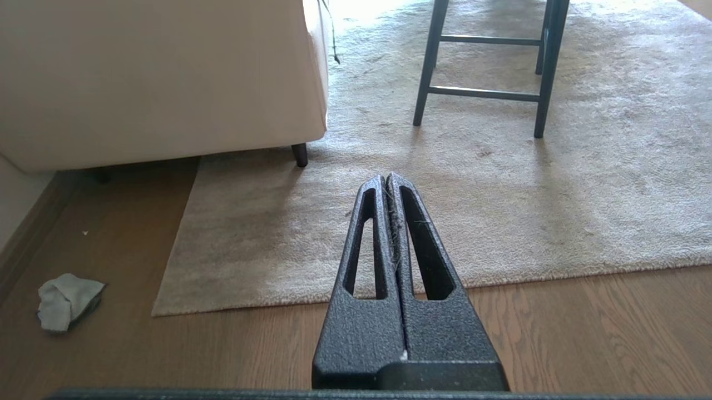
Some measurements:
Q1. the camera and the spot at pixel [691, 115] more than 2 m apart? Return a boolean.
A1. false

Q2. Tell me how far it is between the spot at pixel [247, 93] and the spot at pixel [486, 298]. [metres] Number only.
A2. 0.71

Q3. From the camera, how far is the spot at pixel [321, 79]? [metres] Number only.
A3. 0.87

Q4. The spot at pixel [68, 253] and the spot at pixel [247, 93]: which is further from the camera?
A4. spot at pixel [68, 253]

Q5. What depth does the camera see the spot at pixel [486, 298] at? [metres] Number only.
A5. 0.78

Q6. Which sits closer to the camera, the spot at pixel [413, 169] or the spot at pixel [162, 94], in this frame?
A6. spot at pixel [162, 94]

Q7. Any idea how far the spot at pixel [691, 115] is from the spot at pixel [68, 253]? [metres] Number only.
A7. 1.87

